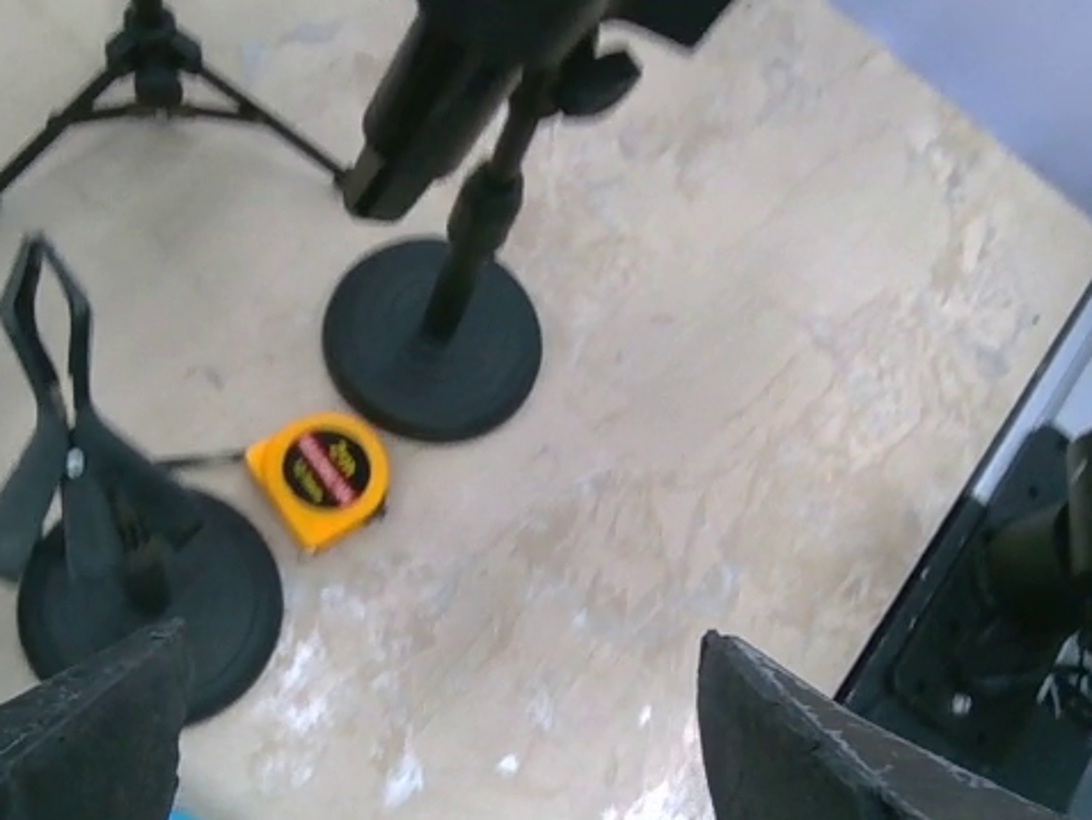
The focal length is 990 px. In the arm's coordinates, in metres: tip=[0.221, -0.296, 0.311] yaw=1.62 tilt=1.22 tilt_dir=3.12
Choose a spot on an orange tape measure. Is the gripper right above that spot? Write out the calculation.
Orange tape measure: pixel (319, 477)
Going straight down, the gripper lands at: (338, 795)
Offset right in the image ≈ -0.018 m
Offset up in the image ≈ 0.136 m
Image right, in the arm's axes = (cos(yaw), sin(yaw)) = (cos(1.62), sin(1.62)) = (-0.049, 0.999)
Image up, in the arm's axes = (-sin(yaw), cos(yaw)) = (-0.999, -0.049)
Move = offset right * image right + offset up * image up = -0.018 * (-0.049, 0.999) + 0.136 * (-0.999, -0.049) = (-0.135, -0.025) m
Goal = tip + move = (0.221, -0.296) + (-0.135, -0.025) = (0.086, -0.321) m
Distance to move = sqrt((-0.135)^2 + (-0.025)^2) = 0.137 m
Lined up (within 0.02 m)? 0.137 >= 0.02, so no
